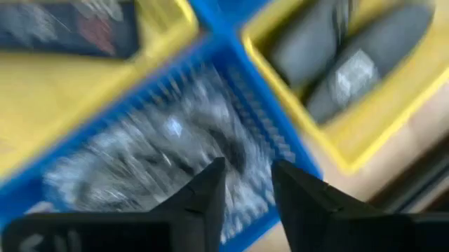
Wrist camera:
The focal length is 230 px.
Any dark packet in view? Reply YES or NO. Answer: YES
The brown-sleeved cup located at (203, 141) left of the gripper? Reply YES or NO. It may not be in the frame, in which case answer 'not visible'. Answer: not visible
